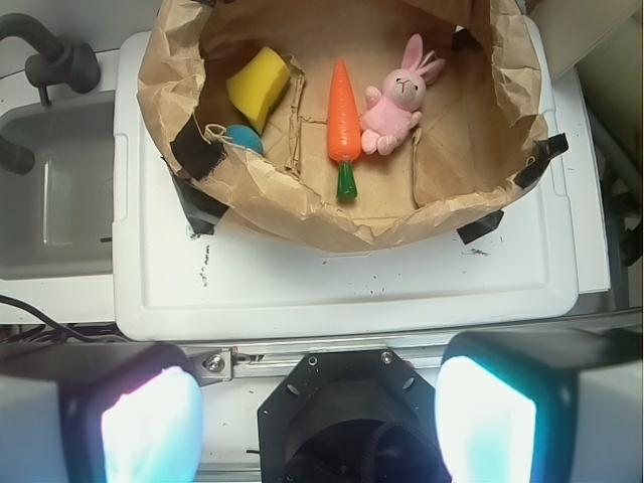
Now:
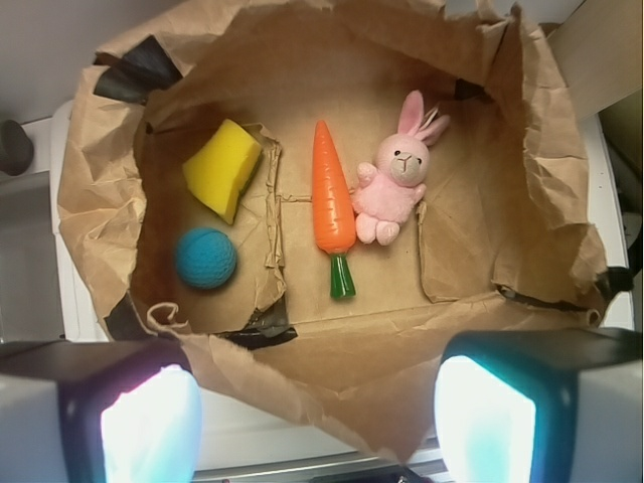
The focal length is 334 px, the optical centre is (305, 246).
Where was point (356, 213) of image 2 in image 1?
[362, 130]
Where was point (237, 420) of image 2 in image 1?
[250, 296]
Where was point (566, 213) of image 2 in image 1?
[521, 108]
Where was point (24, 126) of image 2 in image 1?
[96, 53]
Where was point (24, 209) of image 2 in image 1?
[86, 122]
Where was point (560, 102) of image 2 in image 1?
[517, 25]
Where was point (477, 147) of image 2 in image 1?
[468, 89]
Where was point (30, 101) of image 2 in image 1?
[104, 31]
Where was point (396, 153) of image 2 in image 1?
[397, 80]
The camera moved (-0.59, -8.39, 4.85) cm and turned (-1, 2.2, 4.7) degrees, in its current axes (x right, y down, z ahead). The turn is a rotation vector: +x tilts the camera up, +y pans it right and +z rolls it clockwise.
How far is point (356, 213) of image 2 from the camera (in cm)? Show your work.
Same point in image 1: (362, 130)
Lens distortion: small
With the camera's turn undone = (362, 130) rotated by (1, -2.2, -4.7) degrees = (339, 120)
Shift in y = 120 - 213 = -93 px
Pixels from centre = 120 - 246 = -126 px
Depth = (focal length × move down - pixels from centre × move ahead) / shift = (334 × (-8.39) - (-126) × 4.85) / (-93) = (-2802.26 - (-611.1)) / (-93) = -2191.16 / (-93) = 23.6 cm
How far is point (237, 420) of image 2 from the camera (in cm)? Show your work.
Same point in image 1: (250, 296)
Lens distortion: small
With the camera's turn undone = (250, 296) rotated by (1, -2.2, -4.7) degrees = (241, 295)
Shift in y = 295 - 420 = -125 px
Pixels from centre = 295 - 246 = 49 px
Depth = (focal length × move down - pixels from centre × move ahead) / shift = (334 × (-8.39) - 49 × 4.85) / (-125) = (-2802.26 - 237.65) / (-125) = -3039.91 / (-125) = 24.3 cm
